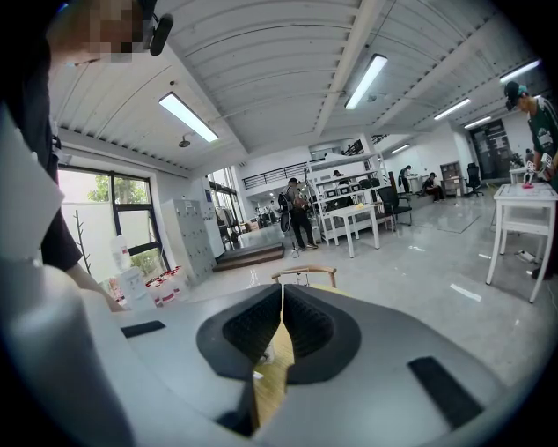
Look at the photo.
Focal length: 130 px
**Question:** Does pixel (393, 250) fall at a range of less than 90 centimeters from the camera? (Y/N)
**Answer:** N

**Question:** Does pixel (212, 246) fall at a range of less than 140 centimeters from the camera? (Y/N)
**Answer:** N

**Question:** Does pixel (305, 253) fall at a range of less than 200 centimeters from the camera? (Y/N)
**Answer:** N

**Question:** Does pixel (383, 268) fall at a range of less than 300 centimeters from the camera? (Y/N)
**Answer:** Y

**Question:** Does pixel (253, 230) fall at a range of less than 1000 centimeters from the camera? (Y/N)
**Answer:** Y

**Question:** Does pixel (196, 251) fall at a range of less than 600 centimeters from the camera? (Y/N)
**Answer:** Y

